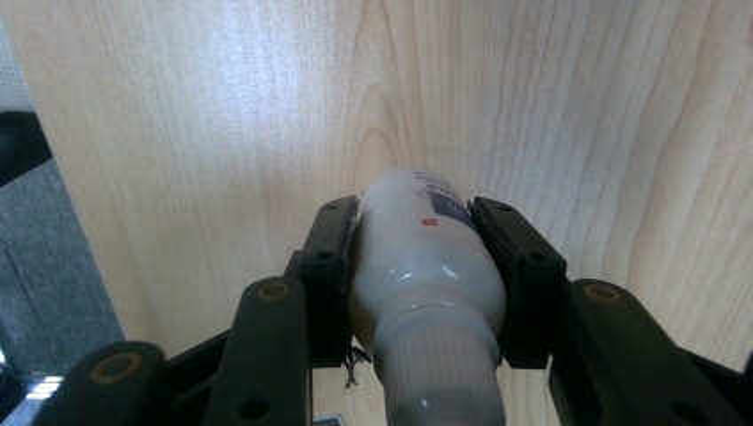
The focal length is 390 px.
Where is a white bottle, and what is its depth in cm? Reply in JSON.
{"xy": [427, 288], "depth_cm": 7.0}
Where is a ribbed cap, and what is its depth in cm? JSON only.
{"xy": [437, 354], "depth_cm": 6.0}
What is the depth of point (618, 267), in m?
0.171
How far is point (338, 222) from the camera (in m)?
0.091
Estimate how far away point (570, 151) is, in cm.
14.8
